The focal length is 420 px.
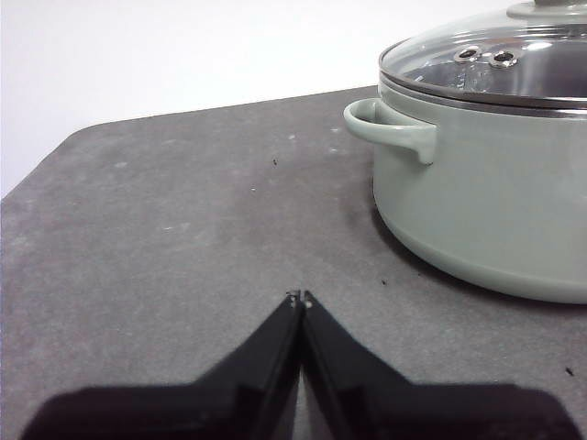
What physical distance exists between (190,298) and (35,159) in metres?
0.613

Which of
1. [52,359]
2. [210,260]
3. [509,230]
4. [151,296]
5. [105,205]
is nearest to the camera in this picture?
[509,230]

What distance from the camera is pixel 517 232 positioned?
9.26 inches

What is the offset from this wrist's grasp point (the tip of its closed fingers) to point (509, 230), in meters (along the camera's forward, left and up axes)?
(0.105, -0.119, 0.021)

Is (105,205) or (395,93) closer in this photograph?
(395,93)

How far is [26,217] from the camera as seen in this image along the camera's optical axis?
0.464 metres

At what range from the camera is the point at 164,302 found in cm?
31.7

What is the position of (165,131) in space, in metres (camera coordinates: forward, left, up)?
(0.672, 0.217, 0.144)

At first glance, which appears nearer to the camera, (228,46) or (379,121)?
(379,121)

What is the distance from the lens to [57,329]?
306 millimetres

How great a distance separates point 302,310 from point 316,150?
0.437m

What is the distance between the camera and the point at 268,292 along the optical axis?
0.315 metres

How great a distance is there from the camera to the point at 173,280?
0.339 m

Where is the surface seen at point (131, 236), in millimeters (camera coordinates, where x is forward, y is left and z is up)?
(404, 163, -16)

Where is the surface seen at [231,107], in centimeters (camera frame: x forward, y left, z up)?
(74.3, 12.3, 20.1)

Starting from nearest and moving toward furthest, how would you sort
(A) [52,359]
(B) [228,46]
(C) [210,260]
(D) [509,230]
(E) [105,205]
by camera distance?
(D) [509,230] → (A) [52,359] → (C) [210,260] → (E) [105,205] → (B) [228,46]

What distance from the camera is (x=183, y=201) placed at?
0.457m

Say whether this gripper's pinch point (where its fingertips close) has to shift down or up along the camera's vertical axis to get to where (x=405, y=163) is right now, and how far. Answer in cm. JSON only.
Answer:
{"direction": "up", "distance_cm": 6.4}

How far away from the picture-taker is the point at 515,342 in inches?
9.94

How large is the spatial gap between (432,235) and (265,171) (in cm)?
26.5

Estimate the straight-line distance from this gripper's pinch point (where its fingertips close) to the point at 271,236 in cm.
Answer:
24.7

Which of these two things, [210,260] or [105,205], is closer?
[210,260]

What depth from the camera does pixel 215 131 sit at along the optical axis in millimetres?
644

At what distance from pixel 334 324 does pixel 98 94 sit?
756mm

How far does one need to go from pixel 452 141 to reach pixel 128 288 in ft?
0.870

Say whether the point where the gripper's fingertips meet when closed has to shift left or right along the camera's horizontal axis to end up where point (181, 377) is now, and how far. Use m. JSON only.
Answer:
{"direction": "left", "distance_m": 0.073}

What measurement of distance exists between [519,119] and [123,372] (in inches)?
10.71
